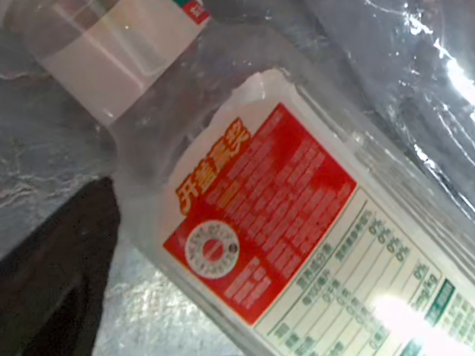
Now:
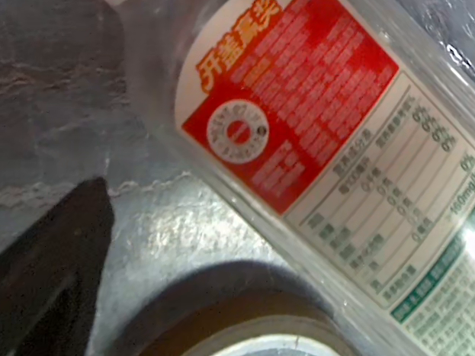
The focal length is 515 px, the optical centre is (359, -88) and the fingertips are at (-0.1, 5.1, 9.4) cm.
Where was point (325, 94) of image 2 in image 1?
[289, 212]
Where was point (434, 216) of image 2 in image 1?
[389, 324]
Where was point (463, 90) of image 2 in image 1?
[421, 196]
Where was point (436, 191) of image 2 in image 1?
[391, 300]
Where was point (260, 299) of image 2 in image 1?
out of view
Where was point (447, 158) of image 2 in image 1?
[401, 268]
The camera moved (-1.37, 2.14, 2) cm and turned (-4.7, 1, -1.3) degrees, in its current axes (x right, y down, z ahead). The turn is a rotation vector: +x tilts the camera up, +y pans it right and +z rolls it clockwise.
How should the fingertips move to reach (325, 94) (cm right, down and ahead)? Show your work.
In image 1: (289, 212)
Lens distortion: small, but non-square pixels can throw off triangulation
Depth by eye ≈ 11.4 cm
Right of the camera ≈ -0.8 cm
Down from the camera ≈ 3.8 cm
Offset = (right, down, depth) - fingertips = (-0.8, 3.8, 11.4) - (-0.1, 5.1, 9.4) = (-0.7, -1.3, 2.0) cm
Between the fingers? no
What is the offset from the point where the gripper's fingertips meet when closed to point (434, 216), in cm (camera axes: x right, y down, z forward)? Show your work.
In image 1: (389, 324)
Lens distortion: small
With the camera's turn undone = (389, 324) rotated by (4.7, -1, 1.3) degrees = (370, 259)
Disparity in x = 370 - 434 = -64 px
Pixels from centre = 370 - 359 = 11 px
Depth = (focal length * move right - pixels from centre * move ahead) / disparity = (515 * (-1.37) - 11 * 2) / (-64) = (-705.55 - 22) / (-64) = -727.55 / (-64) = 11.4 cm
Right of the camera ≈ 1.7 cm
Down from the camera ≈ 6.3 cm
Offset = (right, down, depth) - fingertips = (1.7, 6.3, 11.4) - (-0.1, 5.1, 9.4) = (1.8, 1.2, 2.0) cm
Between the fingers? no
